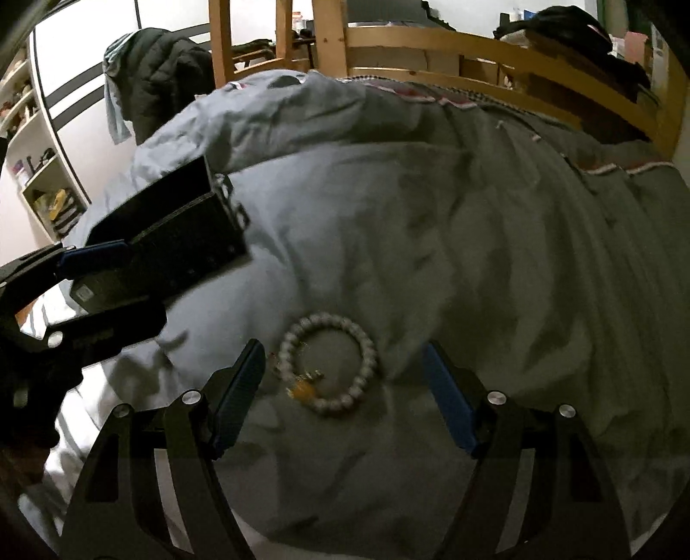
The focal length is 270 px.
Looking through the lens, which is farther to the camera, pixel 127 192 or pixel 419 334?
pixel 127 192

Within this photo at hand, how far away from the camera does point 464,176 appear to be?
253 millimetres

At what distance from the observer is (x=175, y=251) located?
18.4 cm

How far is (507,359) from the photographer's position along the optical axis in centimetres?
14.4

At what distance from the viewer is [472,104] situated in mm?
299

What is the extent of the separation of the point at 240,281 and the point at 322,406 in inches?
4.42

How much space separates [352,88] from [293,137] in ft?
0.33

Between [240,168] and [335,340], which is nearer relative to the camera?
[335,340]

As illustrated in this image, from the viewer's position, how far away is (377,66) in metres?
1.49

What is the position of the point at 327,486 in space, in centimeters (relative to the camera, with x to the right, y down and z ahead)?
(-0.9, 11.2, 11.2)

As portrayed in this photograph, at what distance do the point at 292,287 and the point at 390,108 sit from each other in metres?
0.26

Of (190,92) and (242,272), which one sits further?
(190,92)

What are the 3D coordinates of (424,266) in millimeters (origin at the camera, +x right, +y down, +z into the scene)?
(59, -9, 192)

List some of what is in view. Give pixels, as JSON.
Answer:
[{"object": "pale beaded bracelet", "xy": [330, 364]}]

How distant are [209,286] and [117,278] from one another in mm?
88

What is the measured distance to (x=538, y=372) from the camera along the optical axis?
5.05 inches

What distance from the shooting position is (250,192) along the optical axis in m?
0.26

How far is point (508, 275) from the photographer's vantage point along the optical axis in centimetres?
17.9
